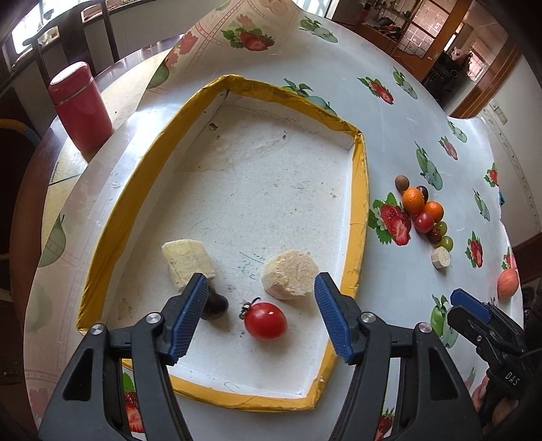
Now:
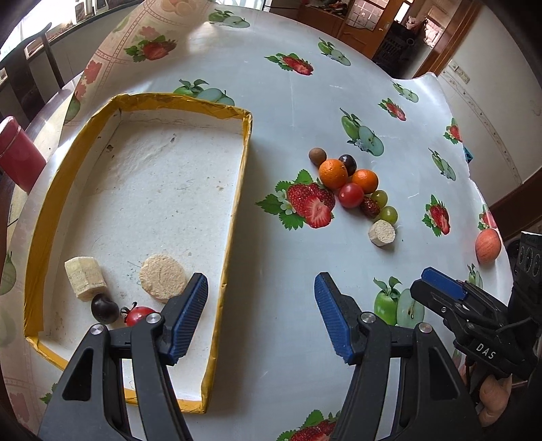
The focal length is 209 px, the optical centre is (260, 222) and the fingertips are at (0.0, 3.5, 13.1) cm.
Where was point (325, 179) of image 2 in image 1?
[409, 205]
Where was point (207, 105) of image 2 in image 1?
[323, 113]
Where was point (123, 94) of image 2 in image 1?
[237, 76]
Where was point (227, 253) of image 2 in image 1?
[361, 257]
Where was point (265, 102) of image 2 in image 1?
[362, 123]
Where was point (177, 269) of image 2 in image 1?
[313, 267]
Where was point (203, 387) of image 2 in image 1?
[321, 382]
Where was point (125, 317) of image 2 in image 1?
[244, 313]
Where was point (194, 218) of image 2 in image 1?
[312, 220]
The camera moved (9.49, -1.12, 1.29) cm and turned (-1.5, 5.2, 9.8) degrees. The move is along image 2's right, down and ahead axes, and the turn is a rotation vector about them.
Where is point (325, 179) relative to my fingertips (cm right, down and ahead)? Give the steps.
In image 1: (409, 205)
Lens distortion: too large to triangulate
Depth by eye ≈ 22.9 cm
Right of the camera ≈ 7.5 cm
Down from the camera ≈ -5.0 cm
From the fingertips = (right, down, depth) − fingertips = (7.5, -5.0, 22.9) − (0.0, 3.5, 13.1) = (7.5, -8.5, 9.8) cm
Between the fingers? no
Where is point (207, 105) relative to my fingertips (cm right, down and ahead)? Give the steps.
In image 1: (323, 113)
Lens distortion: too large to triangulate
Depth by eye ≈ 21.2 cm
Right of the camera ≈ -6.2 cm
Down from the camera ≈ -13.8 cm
From the fingertips = (right, down, depth) − fingertips = (-6.2, -13.8, 21.2) − (0.0, 3.5, 13.1) = (-6.2, -17.3, 8.1) cm
Between the fingers? no
